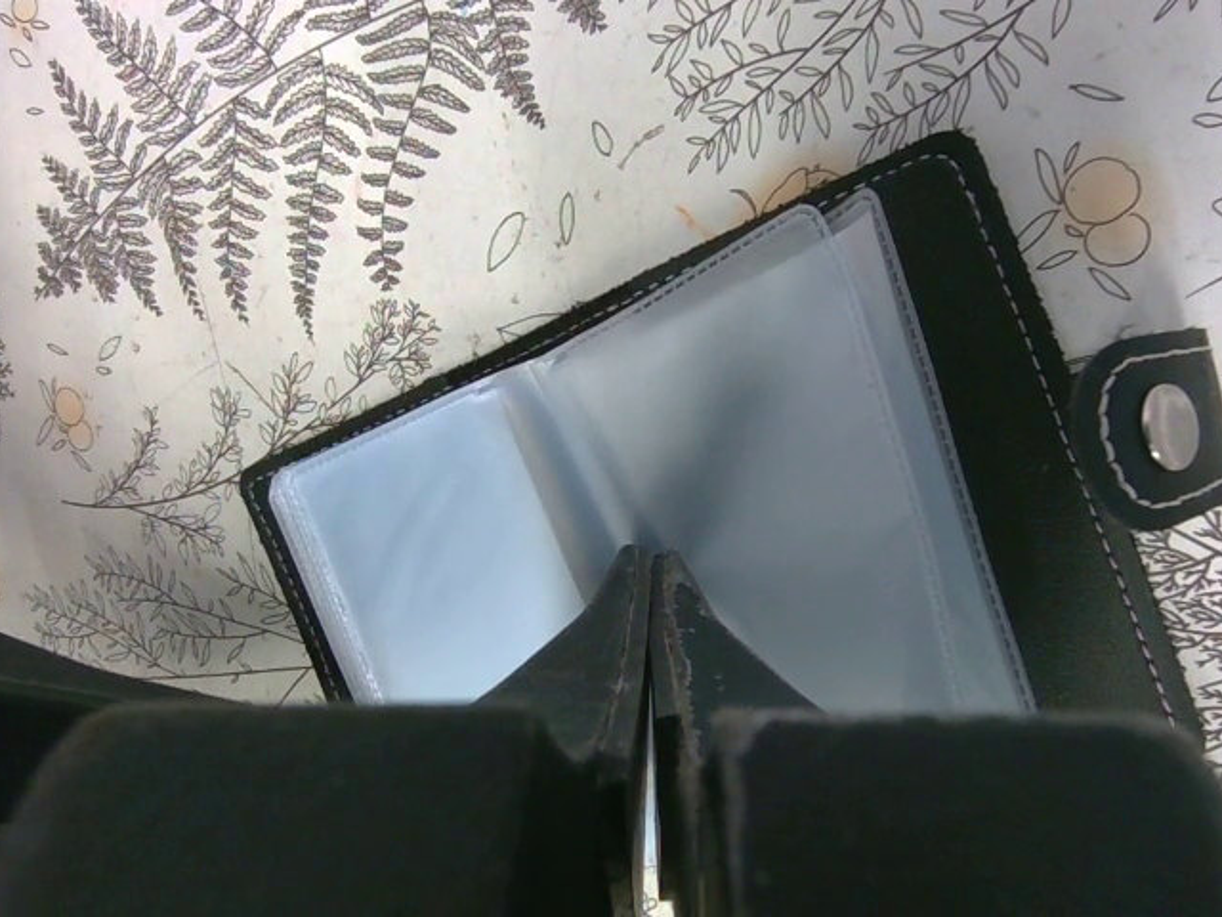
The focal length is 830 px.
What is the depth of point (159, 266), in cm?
18.4
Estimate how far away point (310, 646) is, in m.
0.18
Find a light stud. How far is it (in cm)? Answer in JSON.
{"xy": [1171, 428], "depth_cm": 12.3}
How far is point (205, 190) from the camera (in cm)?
17.6
